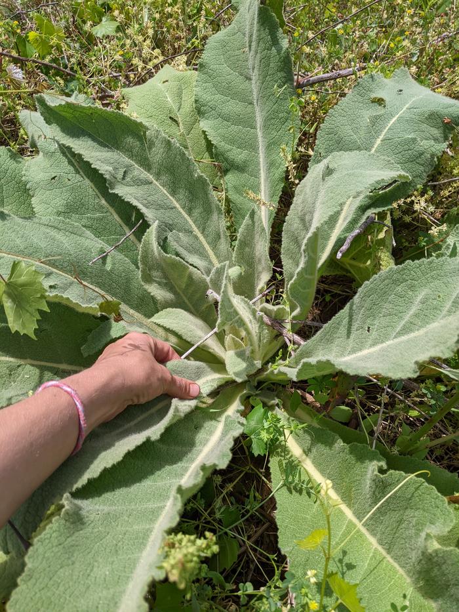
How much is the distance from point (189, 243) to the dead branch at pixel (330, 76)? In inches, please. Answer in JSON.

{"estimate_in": 12.8}

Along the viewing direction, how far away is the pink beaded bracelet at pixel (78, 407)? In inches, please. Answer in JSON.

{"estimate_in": 27.0}

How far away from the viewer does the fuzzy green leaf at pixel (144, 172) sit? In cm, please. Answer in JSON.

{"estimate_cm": 87.5}

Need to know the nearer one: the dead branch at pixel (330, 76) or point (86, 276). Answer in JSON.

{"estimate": "point (86, 276)"}

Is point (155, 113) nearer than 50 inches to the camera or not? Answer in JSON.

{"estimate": true}

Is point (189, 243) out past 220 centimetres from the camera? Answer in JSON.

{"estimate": false}

